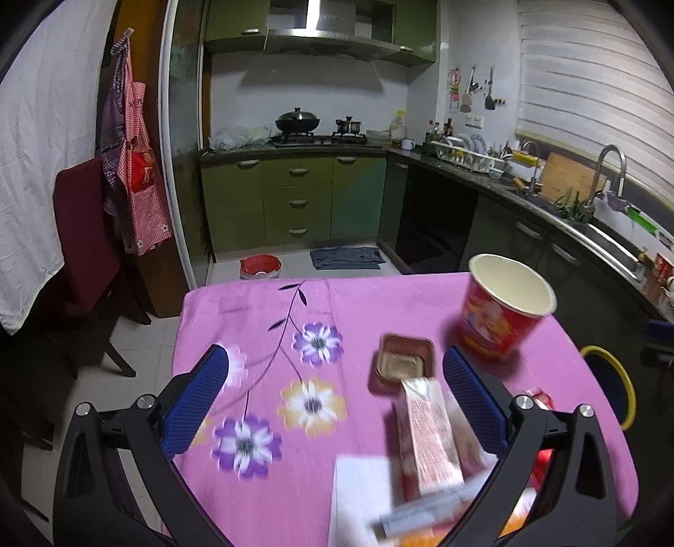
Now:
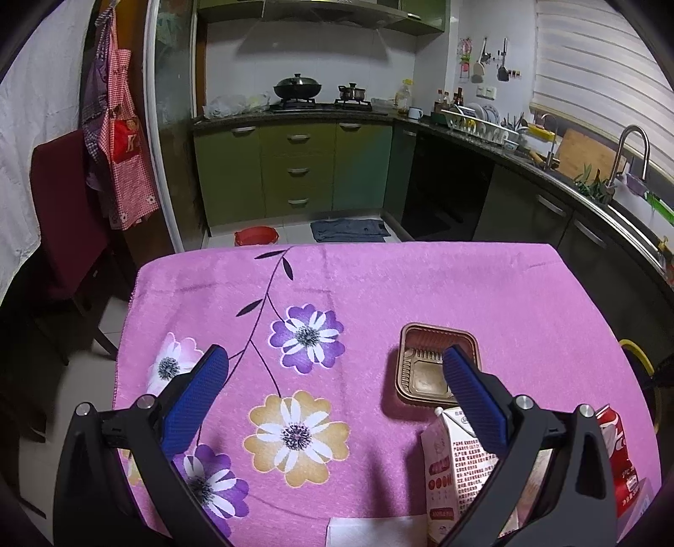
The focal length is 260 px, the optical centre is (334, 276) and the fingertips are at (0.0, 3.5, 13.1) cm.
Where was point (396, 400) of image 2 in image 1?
[377, 382]
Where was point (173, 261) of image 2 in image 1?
[214, 290]
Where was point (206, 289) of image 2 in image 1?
[243, 311]
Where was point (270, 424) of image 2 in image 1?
[295, 398]
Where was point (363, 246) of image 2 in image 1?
[356, 280]
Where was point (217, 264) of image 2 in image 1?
[250, 293]
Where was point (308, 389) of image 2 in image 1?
[319, 376]
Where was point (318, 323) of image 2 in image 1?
[325, 334]
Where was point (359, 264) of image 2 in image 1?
[353, 293]
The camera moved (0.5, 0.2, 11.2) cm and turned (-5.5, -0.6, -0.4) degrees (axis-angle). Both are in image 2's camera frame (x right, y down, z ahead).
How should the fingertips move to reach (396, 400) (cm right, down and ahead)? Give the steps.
In image 1: (377, 382)
Lens distortion: large, but it has little effect on this depth
Corrected for the turn = (377, 382) rotated by (5.5, 0.6, 0.4) degrees = (378, 354)
Shift in y = 354 − 400 = -46 px
Pixels from centre = 354 − 276 = 78 px
Depth = (focal length × move down − pixels from centre × move ahead) / shift = (260 × 0.2 − 78 × 11.2) / (-46) = (52 − 873.6) / (-46) = -821.6 / (-46) = 17.9 cm
Right of the camera ≈ 4.7 cm
Down from the camera ≈ 9.5 cm
Offset = (right, down, depth) − fingertips = (4.7, 9.5, 17.9) − (0.0, 3.5, 13.1) = (4.7, 6.0, 4.8) cm
Would the fingertips close on that exact spot? no
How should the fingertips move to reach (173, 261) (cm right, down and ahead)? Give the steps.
In image 1: (214, 290)
Lens distortion: too large to triangulate
Estimated depth ≈ 26.4 cm
Right of the camera ≈ -19.1 cm
Down from the camera ≈ -1.7 cm
Offset = (right, down, depth) − fingertips = (-19.1, -1.7, 26.4) − (0.0, 3.5, 13.1) = (-19.1, -5.2, 13.3) cm
Would the fingertips close on that exact spot? no
